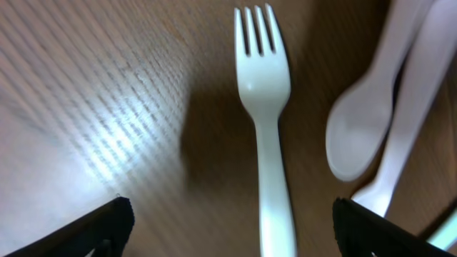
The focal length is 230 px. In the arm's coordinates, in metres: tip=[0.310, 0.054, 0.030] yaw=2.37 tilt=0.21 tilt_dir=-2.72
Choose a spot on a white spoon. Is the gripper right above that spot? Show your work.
White spoon: pixel (360, 113)
Going straight down, the gripper lands at: (222, 168)
Offset right in the picture ~ 0.077 m
Offset up in the picture ~ 0.033 m
Picture right, in the arm's axes = (cos(yaw), sin(yaw)) = (cos(2.37), sin(2.37)) = (-0.717, 0.697)
Picture up, in the arm's axes = (-sin(yaw), cos(yaw)) = (-0.697, -0.717)
Move = offset right * picture right + offset up * picture up = 0.077 * (-0.717, 0.697) + 0.033 * (-0.697, -0.717) = (-0.078, 0.030) m
New position = tip + move = (0.310, 0.054) + (-0.078, 0.030) = (0.232, 0.084) m
Distance to move = sqrt((-0.078)**2 + 0.030**2) = 0.084 m
Lined up (within 0.02 m)? 0.084 >= 0.02, so no
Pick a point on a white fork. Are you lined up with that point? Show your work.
White fork: pixel (262, 68)
Going straight down, the gripper lands at: (222, 168)
Offset right in the picture ~ 0.019 m
Offset up in the picture ~ 0.056 m
Picture right, in the arm's axes = (cos(yaw), sin(yaw)) = (cos(2.37), sin(2.37)) = (-0.717, 0.697)
Picture up, in the arm's axes = (-sin(yaw), cos(yaw)) = (-0.697, -0.717)
Move = offset right * picture right + offset up * picture up = 0.019 * (-0.717, 0.697) + 0.056 * (-0.697, -0.717) = (-0.053, -0.027) m
New position = tip + move = (0.310, 0.054) + (-0.053, -0.027) = (0.257, 0.027) m
Distance to move = sqrt((-0.053)**2 + (-0.027)**2) = 0.059 m
Lined up (within 0.02 m)? 0.059 >= 0.02, so no
